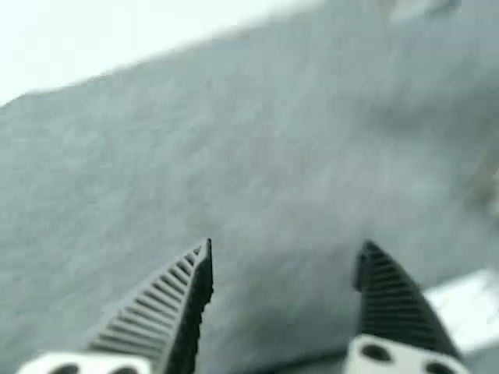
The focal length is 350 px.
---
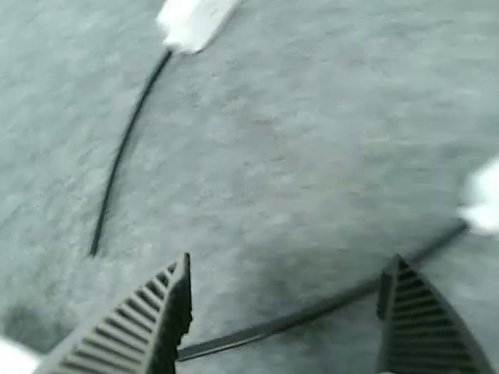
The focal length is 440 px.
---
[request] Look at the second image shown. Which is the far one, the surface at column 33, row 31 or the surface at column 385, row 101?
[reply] The surface at column 33, row 31
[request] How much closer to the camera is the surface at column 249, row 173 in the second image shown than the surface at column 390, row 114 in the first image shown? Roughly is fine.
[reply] 7 centimetres
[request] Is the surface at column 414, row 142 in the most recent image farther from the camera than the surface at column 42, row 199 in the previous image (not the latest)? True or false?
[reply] False
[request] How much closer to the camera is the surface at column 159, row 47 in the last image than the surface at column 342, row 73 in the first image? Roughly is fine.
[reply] 5 centimetres
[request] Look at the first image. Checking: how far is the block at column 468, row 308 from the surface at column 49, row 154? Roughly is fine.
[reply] 35 centimetres
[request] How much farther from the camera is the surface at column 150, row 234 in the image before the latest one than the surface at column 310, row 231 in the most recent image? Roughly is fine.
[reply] 5 centimetres
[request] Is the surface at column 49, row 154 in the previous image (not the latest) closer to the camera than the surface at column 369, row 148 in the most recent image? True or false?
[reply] False
